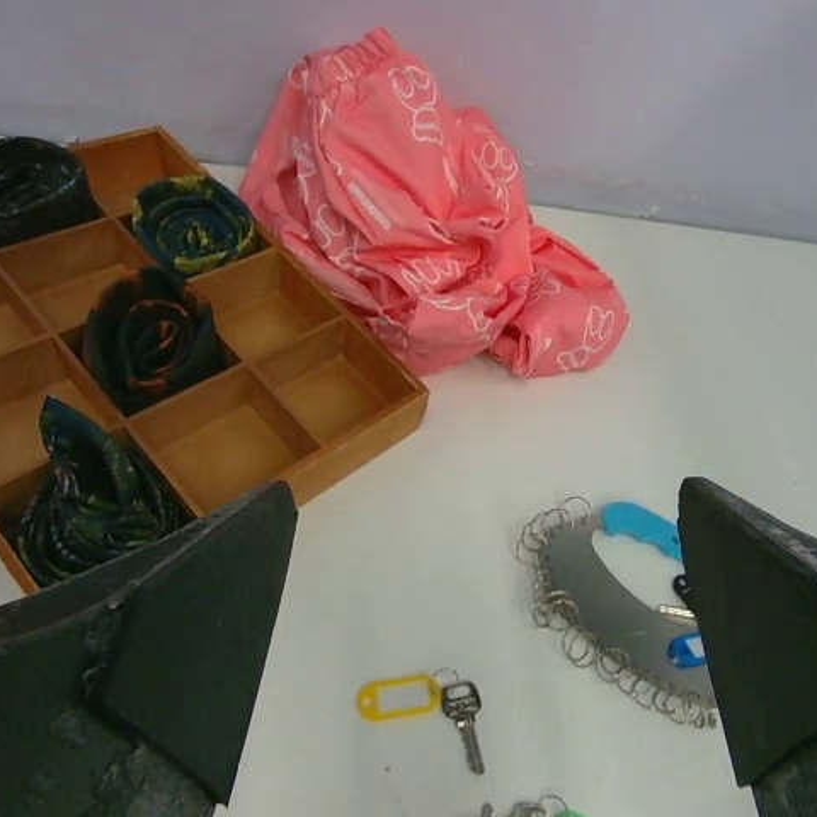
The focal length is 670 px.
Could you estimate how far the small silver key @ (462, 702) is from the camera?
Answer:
39.5 cm
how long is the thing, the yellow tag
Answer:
4.8 cm
